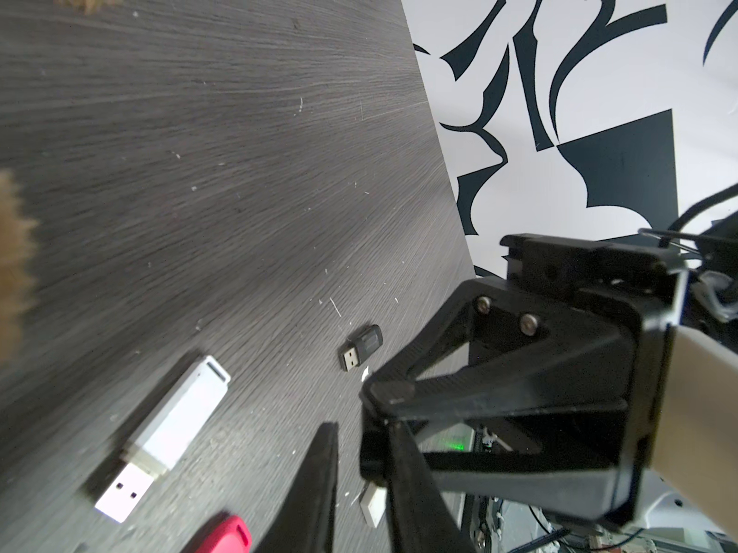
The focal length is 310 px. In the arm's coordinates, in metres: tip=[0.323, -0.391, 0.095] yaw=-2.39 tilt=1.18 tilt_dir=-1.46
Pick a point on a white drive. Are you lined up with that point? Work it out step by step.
White drive: pixel (174, 431)
Where the gripper would land if lowered straight down: (357, 441)
Gap right in the image ≈ -0.021 m
Gap up in the image ≈ 0.001 m
Image right, in the arm's axes = (cos(yaw), sin(yaw)) = (cos(-2.39), sin(-2.39)) = (-0.731, -0.683)
Image up, in the arm's axes = (-sin(yaw), cos(yaw)) = (0.683, -0.731)
Move = gap right · image right + gap up · image up = -0.021 · (-0.731, -0.683) + 0.001 · (0.683, -0.731) = (0.016, 0.014) m
Target = tip + move = (0.323, -0.391) + (0.016, 0.014) = (0.339, -0.377) m
Length of the move = √(0.016² + 0.014²) = 0.021 m
Lined up (within 0.02 m)? 0.021 ≥ 0.02, so no
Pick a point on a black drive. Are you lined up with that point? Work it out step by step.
Black drive: pixel (360, 347)
Where the gripper would land if lowered straight down: (357, 441)
Gap right in the image ≈ 0.107 m
Gap up in the image ≈ 0.043 m
Image right, in the arm's axes = (cos(yaw), sin(yaw)) = (cos(-2.39), sin(-2.39)) = (-0.731, -0.683)
Image up, in the arm's axes = (-sin(yaw), cos(yaw)) = (0.683, -0.731)
Move = gap right · image right + gap up · image up = 0.107 · (-0.731, -0.683) + 0.043 · (0.683, -0.731) = (-0.049, -0.105) m
Target = tip + move = (0.323, -0.391) + (-0.049, -0.105) = (0.274, -0.496) m
Length of the move = √((-0.049)² + (-0.105)²) = 0.116 m
Lined up (within 0.02 m)? 0.116 ≥ 0.02, so no
